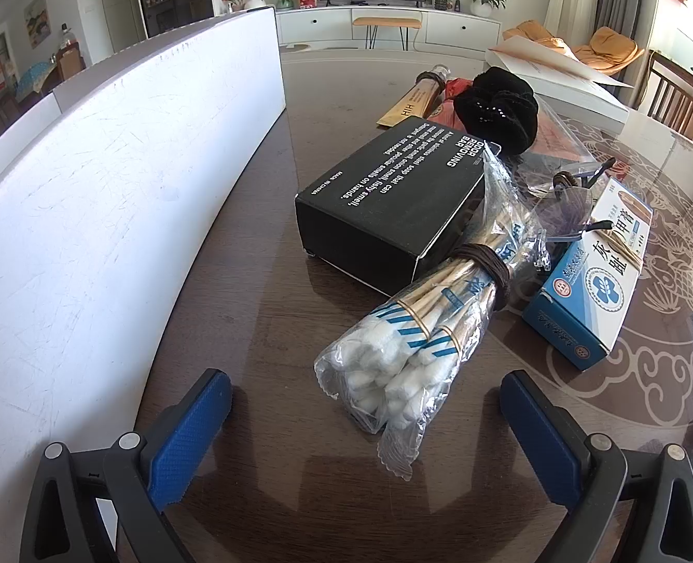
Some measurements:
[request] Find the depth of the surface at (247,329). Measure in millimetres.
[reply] The depth is 132 millimetres.
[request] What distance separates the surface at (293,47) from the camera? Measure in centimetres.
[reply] The camera is 207.3 centimetres from the surface at (293,47).
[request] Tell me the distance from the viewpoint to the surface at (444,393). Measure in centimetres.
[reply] I'd estimate 8.2 centimetres.
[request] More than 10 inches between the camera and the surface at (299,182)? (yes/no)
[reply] No
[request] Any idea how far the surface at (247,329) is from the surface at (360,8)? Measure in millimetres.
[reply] About 2767 millimetres apart.
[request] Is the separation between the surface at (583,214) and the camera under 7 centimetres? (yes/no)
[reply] No
